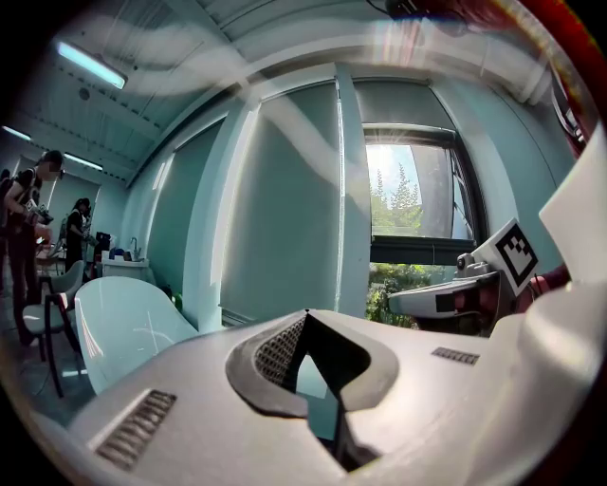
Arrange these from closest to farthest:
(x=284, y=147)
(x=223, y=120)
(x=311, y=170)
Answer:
1. (x=311, y=170)
2. (x=284, y=147)
3. (x=223, y=120)

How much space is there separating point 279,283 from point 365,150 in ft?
2.416

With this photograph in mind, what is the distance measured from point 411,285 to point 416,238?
0.305m

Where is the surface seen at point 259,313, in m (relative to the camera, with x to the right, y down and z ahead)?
(-0.255, 0.411, 0.740)

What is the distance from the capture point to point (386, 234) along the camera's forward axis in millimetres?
725

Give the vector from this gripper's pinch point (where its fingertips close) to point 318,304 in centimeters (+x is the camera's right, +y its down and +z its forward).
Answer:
(5.7, 24.4, 53.1)

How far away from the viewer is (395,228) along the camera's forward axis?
730 millimetres

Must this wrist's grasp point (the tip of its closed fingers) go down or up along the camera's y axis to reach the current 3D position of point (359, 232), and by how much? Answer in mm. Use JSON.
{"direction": "up", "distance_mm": 85}

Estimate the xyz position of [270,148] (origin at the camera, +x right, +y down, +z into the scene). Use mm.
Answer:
(-242, -668, 910)

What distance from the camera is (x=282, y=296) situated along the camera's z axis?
711 millimetres

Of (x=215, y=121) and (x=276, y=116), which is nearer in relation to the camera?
(x=276, y=116)

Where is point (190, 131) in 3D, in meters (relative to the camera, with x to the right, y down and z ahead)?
(-1.562, -1.505, 1.348)

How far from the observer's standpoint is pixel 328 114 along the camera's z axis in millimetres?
799

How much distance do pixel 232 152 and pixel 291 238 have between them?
828 millimetres

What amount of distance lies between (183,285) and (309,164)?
112.6 centimetres

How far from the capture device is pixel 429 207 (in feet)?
2.241

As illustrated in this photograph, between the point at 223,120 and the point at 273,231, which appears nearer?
the point at 273,231

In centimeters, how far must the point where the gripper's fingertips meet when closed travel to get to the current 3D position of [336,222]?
60.2

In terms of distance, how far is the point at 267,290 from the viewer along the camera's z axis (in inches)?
29.31

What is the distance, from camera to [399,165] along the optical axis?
77.2 centimetres

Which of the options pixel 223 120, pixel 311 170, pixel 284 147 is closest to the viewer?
pixel 311 170

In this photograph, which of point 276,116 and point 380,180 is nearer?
point 380,180

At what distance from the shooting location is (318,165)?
2.487 feet

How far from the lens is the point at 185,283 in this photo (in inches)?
30.31

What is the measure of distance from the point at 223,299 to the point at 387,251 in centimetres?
104.4

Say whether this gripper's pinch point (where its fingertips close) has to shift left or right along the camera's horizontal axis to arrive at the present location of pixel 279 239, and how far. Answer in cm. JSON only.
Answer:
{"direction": "left", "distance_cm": 14.5}

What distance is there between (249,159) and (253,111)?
2.005 feet
